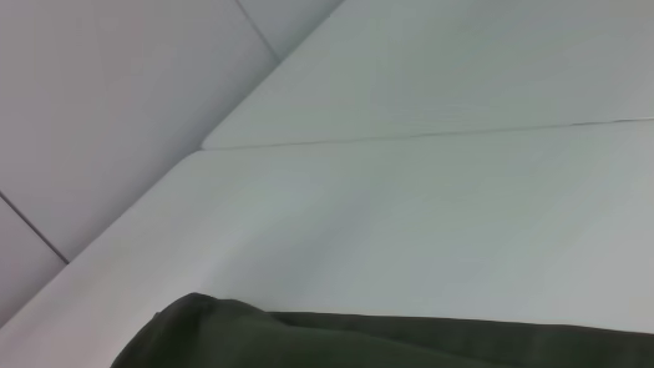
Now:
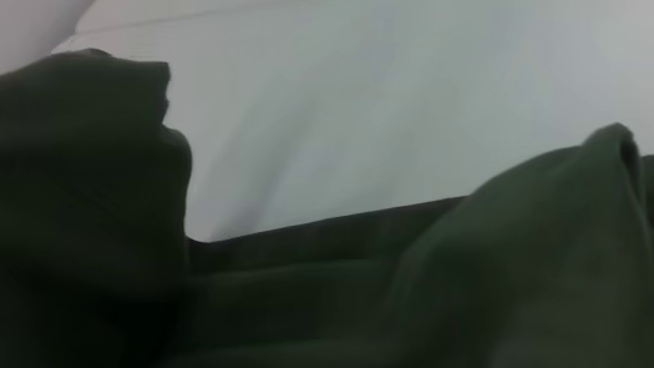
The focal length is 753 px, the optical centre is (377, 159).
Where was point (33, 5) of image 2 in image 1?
[167, 121]
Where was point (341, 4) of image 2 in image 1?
[458, 146]
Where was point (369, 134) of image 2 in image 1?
[483, 274]
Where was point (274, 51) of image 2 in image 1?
[391, 184]
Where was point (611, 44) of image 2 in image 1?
out of view
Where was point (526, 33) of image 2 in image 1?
[645, 192]
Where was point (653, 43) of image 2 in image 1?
out of view
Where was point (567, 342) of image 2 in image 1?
out of view
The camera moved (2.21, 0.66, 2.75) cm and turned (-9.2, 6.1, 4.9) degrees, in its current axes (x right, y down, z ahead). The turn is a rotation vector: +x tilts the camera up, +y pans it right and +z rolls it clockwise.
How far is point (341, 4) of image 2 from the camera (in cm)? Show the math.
Same point in image 1: (458, 146)
Lens distortion: small
With the camera's turn undone = (458, 146) rotated by (9.2, -6.1, -4.9) degrees = (371, 21)
Shift in x = 371 − 341 = 30 px
Pixels from centre = 371 − 377 = -6 px
Depth = (focal length × move right − pixels from centre × move ahead) / shift = (753 × 2.21 − (-6) × 2.75) / 30 = (1664.13 − (-16.5)) / 30 = 1680.63 / 30 = 56.0 cm
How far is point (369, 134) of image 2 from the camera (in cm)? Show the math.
Same point in image 1: (483, 274)
Lens distortion: small
With the camera's turn undone = (483, 274) rotated by (9.2, -6.1, -4.9) degrees = (405, 146)
Shift in x = 405 − 369 = 36 px
Pixels from centre = 405 − 377 = 28 px
Depth = (focal length × move right − pixels from centre × move ahead) / shift = (753 × 2.21 − 28 × 2.75) / 36 = (1664.13 − 77) / 36 = 1587.13 / 36 = 44.1 cm
